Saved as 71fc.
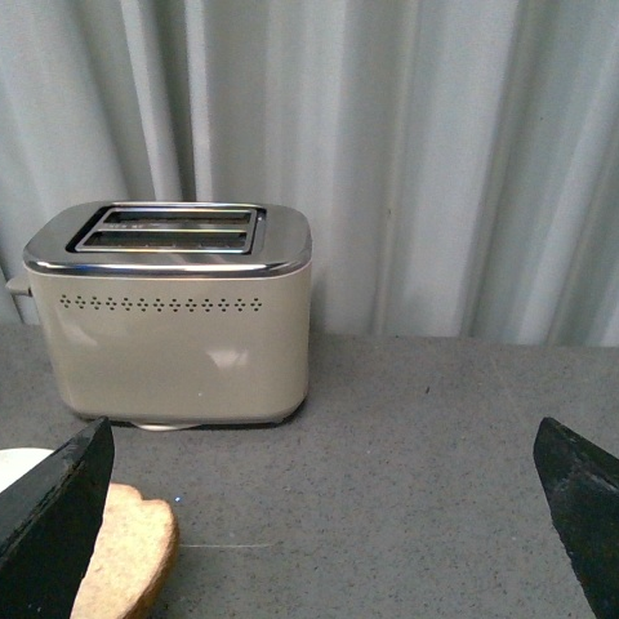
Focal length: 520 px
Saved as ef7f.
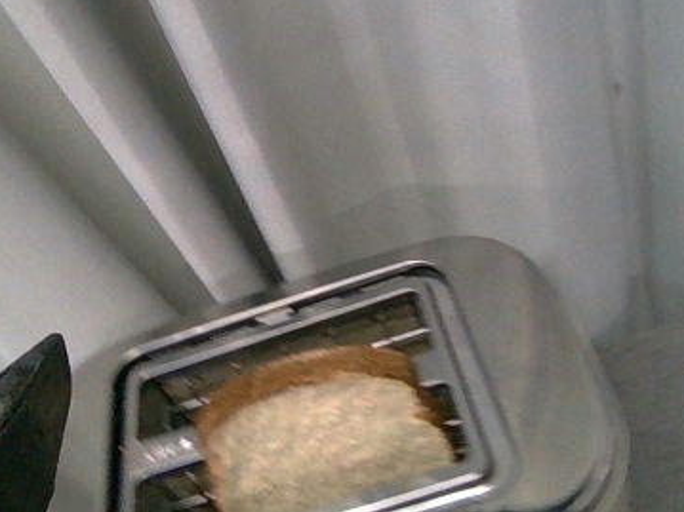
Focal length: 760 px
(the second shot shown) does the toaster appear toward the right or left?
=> right
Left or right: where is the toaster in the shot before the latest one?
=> left
